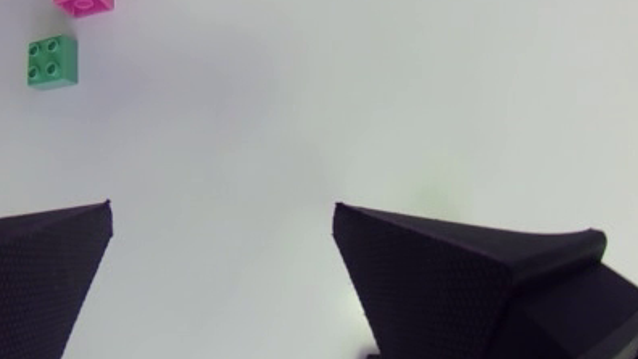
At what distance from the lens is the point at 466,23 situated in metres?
0.23

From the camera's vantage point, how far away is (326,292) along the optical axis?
0.23 m

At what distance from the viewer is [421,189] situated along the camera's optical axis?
0.23 metres

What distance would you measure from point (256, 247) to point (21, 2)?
25.5cm

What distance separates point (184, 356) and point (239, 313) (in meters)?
0.05

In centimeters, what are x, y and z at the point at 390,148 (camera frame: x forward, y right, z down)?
(22.4, 4.5, -1.8)

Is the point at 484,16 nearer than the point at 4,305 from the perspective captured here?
No

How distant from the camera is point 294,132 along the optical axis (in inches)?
8.52

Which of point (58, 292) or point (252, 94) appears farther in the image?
point (252, 94)

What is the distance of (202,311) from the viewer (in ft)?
0.71

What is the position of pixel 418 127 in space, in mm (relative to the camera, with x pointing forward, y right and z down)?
(225, 63, -30)

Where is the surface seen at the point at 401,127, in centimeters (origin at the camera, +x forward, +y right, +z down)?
(22.4, 5.2, -3.0)

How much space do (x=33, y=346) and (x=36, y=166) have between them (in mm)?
199

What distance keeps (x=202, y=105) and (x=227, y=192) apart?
5.5 centimetres

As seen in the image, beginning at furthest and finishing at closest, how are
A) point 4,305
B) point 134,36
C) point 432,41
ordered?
point 432,41, point 134,36, point 4,305

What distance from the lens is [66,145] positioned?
7.88 inches

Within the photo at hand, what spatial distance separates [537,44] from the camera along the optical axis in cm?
23.4

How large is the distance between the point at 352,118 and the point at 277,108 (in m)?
0.04

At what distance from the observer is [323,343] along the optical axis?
0.23 metres

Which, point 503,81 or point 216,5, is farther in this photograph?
point 503,81

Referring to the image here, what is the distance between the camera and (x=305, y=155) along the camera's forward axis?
21.8 cm

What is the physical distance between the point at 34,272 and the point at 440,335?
8.5 cm

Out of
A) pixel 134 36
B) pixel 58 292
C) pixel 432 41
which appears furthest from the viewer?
pixel 432 41
